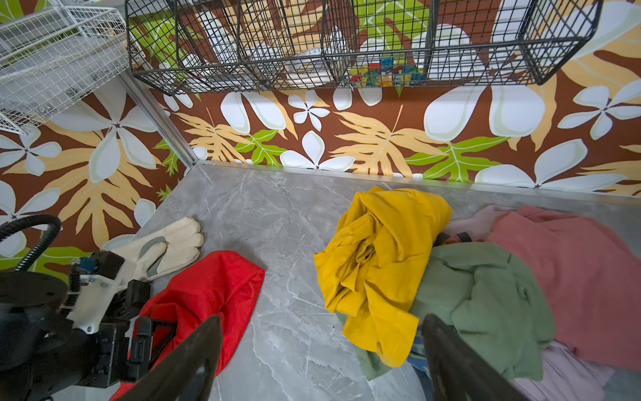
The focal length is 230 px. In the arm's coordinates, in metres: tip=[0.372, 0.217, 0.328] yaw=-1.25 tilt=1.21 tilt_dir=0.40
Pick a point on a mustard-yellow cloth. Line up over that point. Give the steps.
Mustard-yellow cloth: at (372, 262)
Where the gripper would land: (361, 391)
Gap right in the picture ~ 0.040 m
Gap up in the picture ~ 0.130 m
Picture right, in the arm's axes = (cos(yaw), sin(yaw)) = (cos(-1.25), sin(-1.25)) = (0.315, -0.949)
Picture up, in the arm's axes = (-sin(yaw), cos(yaw)) = (0.949, 0.315)
Move = gap right * picture right + gap up * picture up = 0.040 * (0.315, -0.949) + 0.130 * (0.949, 0.315) = (0.136, 0.003) m
New position = tip + move = (0.372, 0.217) + (0.136, 0.003) = (0.508, 0.220) m
Length of the move = sqrt(0.136**2 + 0.003**2) = 0.136 m
Lined up to begin with (within 0.02 m)? 0.136 >= 0.02, so no
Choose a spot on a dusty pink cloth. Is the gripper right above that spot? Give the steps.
Dusty pink cloth: at (586, 268)
Where the gripper would land: (361, 391)
Gap right in the picture ~ 0.309 m
Gap up in the picture ~ 0.105 m
Picture right, in the arm's axes = (cos(yaw), sin(yaw)) = (cos(-1.25), sin(-1.25)) = (0.315, -0.949)
Picture up, in the arm's axes = (-sin(yaw), cos(yaw)) = (0.949, 0.315)
Move = gap right * picture right + gap up * picture up = 0.309 * (0.315, -0.949) + 0.105 * (0.949, 0.315) = (0.197, -0.260) m
New position = tip + move = (0.372, 0.217) + (0.197, -0.260) = (0.569, -0.043) m
Length of the move = sqrt(0.197**2 + (-0.260)**2) = 0.326 m
Lined up (within 0.02 m)? 0.326 >= 0.02, so no
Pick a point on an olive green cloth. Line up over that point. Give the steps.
Olive green cloth: at (479, 288)
Where the gripper would land: (361, 391)
Gap right in the picture ~ 0.161 m
Gap up in the picture ~ 0.082 m
Picture right, in the arm's axes = (cos(yaw), sin(yaw)) = (cos(-1.25), sin(-1.25)) = (0.315, -0.949)
Picture up, in the arm's axes = (-sin(yaw), cos(yaw)) = (0.949, 0.315)
Move = gap right * picture right + gap up * picture up = 0.161 * (0.315, -0.949) + 0.082 * (0.949, 0.315) = (0.129, -0.127) m
New position = tip + move = (0.372, 0.217) + (0.129, -0.127) = (0.501, 0.090) m
Length of the move = sqrt(0.129**2 + (-0.127)**2) = 0.181 m
Lined up to begin with (within 0.02 m)? 0.181 >= 0.02, so no
